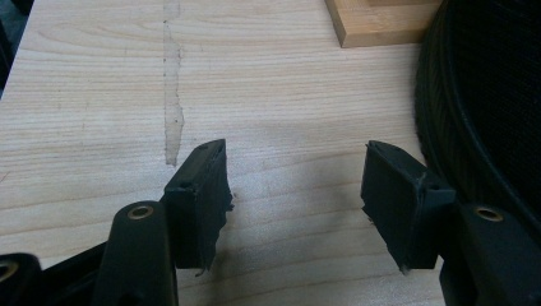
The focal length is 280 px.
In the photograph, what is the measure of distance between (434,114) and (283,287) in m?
0.100

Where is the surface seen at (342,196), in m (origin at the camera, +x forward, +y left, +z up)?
(0.117, -0.030, -0.018)

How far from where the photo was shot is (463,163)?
0.107 metres

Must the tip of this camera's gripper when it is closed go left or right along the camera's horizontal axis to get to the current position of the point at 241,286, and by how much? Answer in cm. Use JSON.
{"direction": "left", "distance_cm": 2.0}

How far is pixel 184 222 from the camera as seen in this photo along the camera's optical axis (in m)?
0.070

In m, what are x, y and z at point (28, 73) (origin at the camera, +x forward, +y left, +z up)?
(0.142, 0.125, 0.041)

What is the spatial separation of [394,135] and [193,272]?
0.348 feet

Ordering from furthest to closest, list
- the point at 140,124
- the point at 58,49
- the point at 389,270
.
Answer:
the point at 58,49
the point at 140,124
the point at 389,270

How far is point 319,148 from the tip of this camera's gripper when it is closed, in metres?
0.021

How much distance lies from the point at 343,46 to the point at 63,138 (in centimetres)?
14.8

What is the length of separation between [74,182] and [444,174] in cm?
15.0

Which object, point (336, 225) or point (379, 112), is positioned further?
point (379, 112)

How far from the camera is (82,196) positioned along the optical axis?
113mm

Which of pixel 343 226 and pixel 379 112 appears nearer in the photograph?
pixel 343 226

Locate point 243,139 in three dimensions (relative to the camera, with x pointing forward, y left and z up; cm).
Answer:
(12.8, 1.3, 0.6)

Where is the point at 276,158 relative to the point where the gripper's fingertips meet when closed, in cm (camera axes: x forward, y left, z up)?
(1.0, 0.7, 0.5)

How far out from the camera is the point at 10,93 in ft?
0.446

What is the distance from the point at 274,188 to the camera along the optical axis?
0.118 m

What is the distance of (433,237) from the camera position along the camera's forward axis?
0.071 m

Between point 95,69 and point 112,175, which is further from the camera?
point 95,69

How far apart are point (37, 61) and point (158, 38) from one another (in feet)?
0.208

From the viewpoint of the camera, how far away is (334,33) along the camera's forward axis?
0.160 metres

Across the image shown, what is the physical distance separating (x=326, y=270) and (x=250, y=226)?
0.033 metres

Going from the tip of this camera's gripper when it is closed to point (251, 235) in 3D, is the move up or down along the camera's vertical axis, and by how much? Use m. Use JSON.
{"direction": "down", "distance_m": 0.025}

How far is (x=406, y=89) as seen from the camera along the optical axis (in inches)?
5.65

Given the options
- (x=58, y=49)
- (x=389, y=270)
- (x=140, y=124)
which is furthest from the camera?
(x=58, y=49)

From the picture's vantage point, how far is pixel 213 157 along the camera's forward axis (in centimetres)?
8.5
